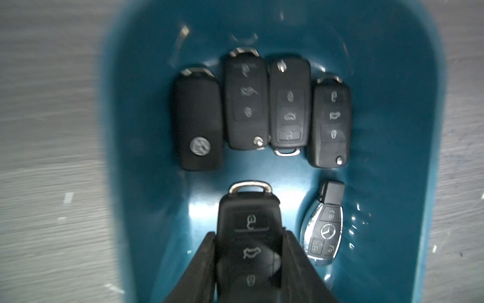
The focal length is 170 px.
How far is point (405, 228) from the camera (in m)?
0.099
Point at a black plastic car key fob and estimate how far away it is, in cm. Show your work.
Pixel: (249, 224)
Endpoints: (216, 242), (281, 242)
Span in pixels = 281 − 216 = 65 px
Actual span ≈ 3.0 cm
Depth = focal length × actual span / span in pixels = 170 × 3.0 / 65 = 7.8 cm
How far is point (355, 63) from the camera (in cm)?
11.2
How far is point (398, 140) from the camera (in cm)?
10.0
